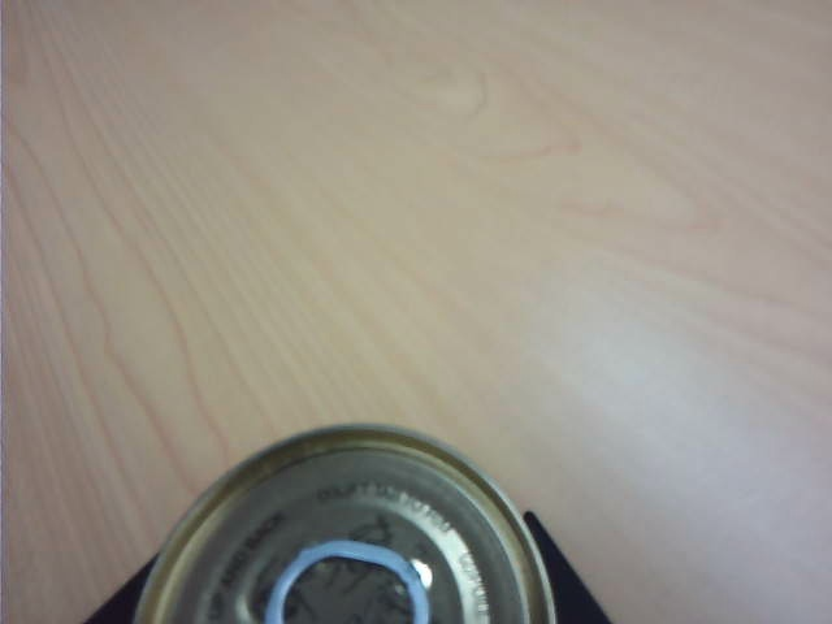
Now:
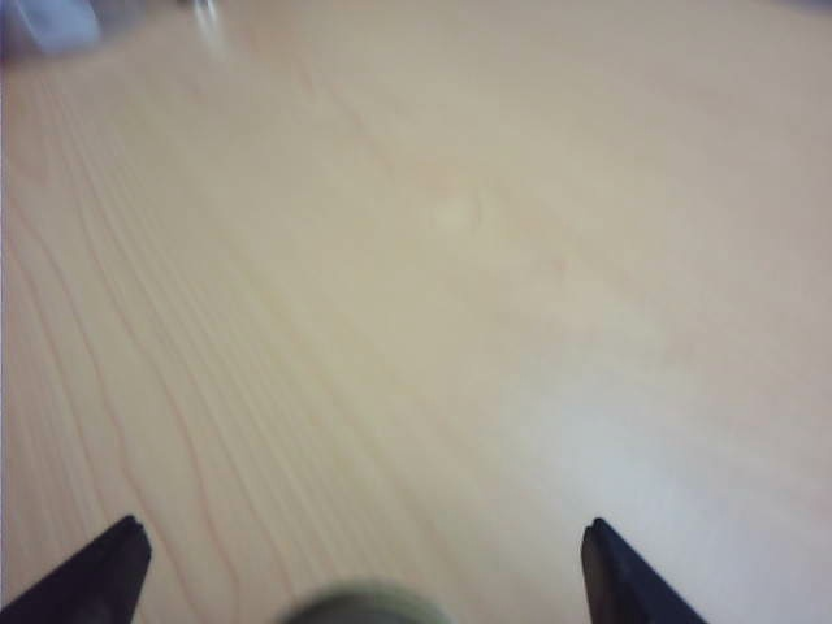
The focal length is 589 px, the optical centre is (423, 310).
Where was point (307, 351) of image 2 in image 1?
[296, 235]
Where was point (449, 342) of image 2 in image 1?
[446, 222]
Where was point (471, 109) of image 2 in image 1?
out of view
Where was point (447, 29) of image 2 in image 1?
out of view
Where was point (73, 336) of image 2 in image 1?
[54, 226]
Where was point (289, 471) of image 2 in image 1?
[277, 349]
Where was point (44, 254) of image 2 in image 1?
[25, 149]
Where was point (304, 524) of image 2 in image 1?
[294, 398]
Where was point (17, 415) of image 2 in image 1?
out of view
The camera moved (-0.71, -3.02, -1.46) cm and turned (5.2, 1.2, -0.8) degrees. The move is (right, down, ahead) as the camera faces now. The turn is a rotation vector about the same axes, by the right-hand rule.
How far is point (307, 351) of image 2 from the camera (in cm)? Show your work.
Match in image 1: (296, 235)
Lens distortion: small
With the camera's turn undone = (296, 235) rotated by (-5.2, -1.2, 0.8) degrees = (285, 287)
Shift in y = 287 - 351 = -64 px
Pixels from centre = 287 - 310 = -23 px
Depth = (focal length * move down - pixels from centre * move ahead) / shift = (589 * (-3.02) - (-23) * (-1.46)) / (-64) = (-1778.78 - 33.58) / (-64) = -1812.36 / (-64) = 28.3 cm
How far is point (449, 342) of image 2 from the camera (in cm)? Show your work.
Match in image 1: (446, 222)
Lens distortion: small
With the camera's turn undone = (446, 222) rotated by (-5.2, -1.2, 0.8) degrees = (434, 276)
Shift in y = 276 - 342 = -66 px
Pixels from centre = 276 - 310 = -34 px
Depth = (focal length * move down - pixels from centre * move ahead) / shift = (589 * (-3.02) - (-34) * (-1.46)) / (-66) = (-1778.78 - 49.64) / (-66) = -1828.42 / (-66) = 27.7 cm
